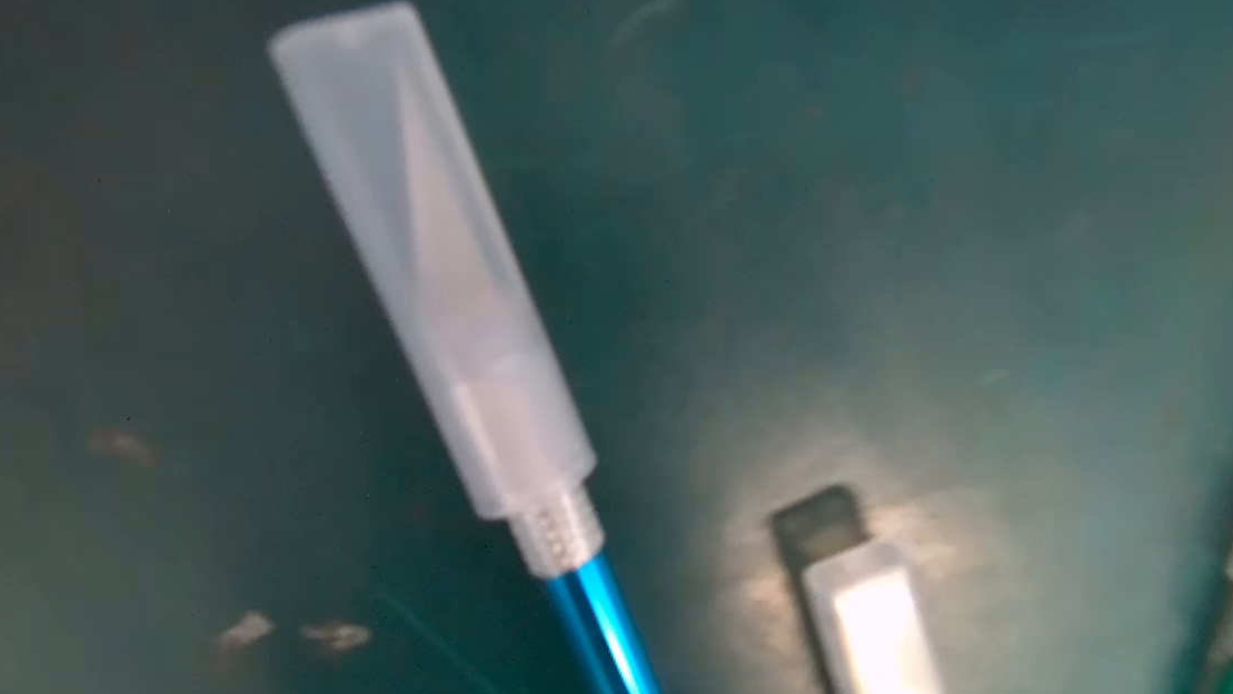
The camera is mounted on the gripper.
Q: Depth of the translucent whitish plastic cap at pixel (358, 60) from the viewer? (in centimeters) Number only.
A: 6.5
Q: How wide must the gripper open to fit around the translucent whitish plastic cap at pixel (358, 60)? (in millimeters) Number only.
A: 13
